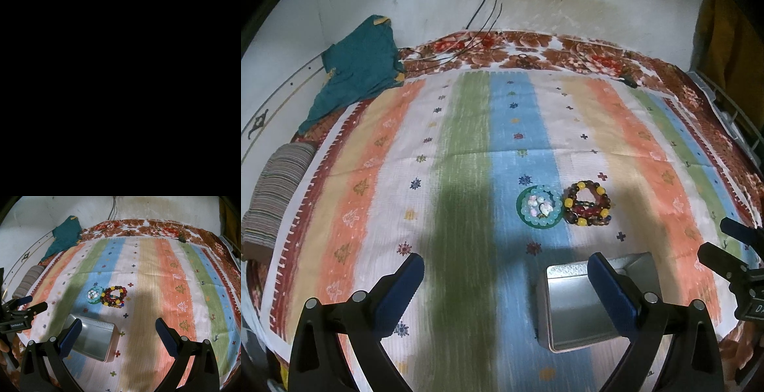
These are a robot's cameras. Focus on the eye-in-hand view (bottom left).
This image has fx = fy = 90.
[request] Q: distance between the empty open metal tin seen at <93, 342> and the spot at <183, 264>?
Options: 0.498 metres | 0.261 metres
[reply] 0.498 metres
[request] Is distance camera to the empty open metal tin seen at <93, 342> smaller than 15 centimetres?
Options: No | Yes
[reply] No
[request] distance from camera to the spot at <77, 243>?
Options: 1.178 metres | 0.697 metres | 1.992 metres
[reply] 0.697 metres
